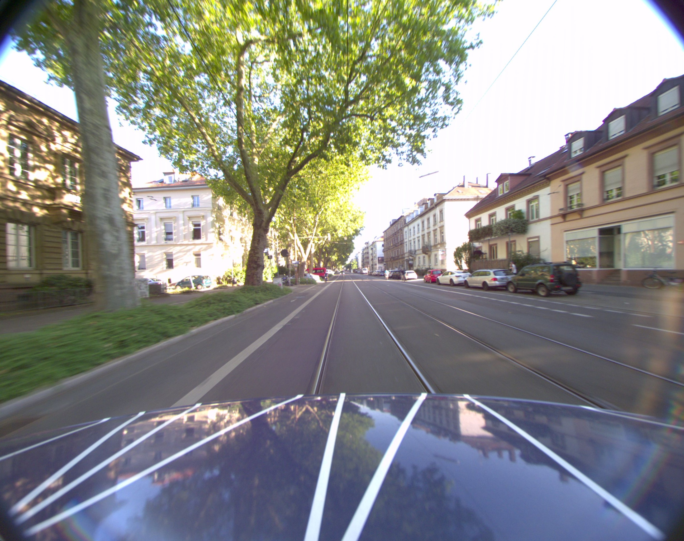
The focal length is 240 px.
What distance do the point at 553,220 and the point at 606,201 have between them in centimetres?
340

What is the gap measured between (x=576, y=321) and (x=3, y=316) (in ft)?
72.3

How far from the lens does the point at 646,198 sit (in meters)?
12.8

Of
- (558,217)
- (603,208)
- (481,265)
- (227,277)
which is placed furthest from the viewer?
(227,277)

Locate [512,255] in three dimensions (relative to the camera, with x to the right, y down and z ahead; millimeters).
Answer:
(16300, -1727, 23167)

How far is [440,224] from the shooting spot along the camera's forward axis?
3857cm

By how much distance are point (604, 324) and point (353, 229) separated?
42.8 m

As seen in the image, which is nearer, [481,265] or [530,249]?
[530,249]

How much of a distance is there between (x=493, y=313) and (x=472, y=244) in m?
24.0

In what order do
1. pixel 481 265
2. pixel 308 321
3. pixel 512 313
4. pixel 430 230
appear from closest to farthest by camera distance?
pixel 308 321
pixel 512 313
pixel 481 265
pixel 430 230

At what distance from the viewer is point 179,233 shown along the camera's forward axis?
30.1m

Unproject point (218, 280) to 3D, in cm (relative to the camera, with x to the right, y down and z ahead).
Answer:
(-1575, 96, 3022)

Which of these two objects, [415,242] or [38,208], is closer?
[38,208]

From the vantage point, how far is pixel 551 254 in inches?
738

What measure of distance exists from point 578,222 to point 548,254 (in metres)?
3.15

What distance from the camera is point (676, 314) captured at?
7981 mm

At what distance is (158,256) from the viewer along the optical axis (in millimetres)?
30233

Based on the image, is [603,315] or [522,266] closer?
[603,315]

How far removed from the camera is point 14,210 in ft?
37.2

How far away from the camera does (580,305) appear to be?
34.4 ft

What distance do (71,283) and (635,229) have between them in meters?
29.7

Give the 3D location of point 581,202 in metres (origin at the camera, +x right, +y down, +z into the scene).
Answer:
(16.13, -4.79, 16.27)

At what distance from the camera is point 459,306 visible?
417 inches
